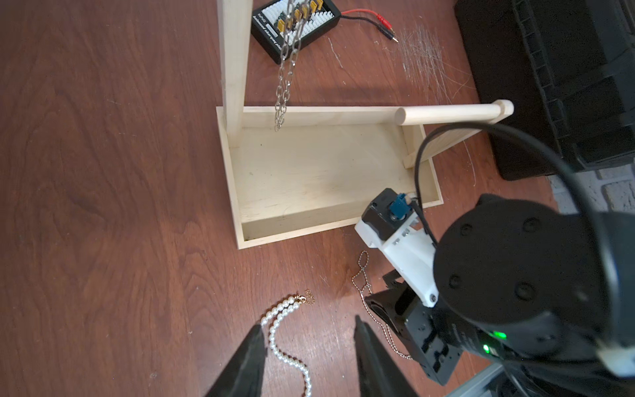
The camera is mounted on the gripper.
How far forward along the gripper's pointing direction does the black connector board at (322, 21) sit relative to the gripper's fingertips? Projected onto the approach axis, the distance from the fingertips to the black connector board at (322, 21) comes to 0.368 meters.
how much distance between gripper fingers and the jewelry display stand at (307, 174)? The straight-line distance between the gripper tips and the jewelry display stand at (307, 174) is 0.231 meters.
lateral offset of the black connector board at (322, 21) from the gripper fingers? Compared with the fingertips, the black connector board at (322, 21) sits off to the side by 0.016 meters to the right.
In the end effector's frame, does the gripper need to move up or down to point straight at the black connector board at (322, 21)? In the gripper frame, pointing straight at the black connector board at (322, 21) requires the gripper to move up.
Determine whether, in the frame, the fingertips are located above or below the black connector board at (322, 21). In the frame, the fingertips are below the black connector board at (322, 21).
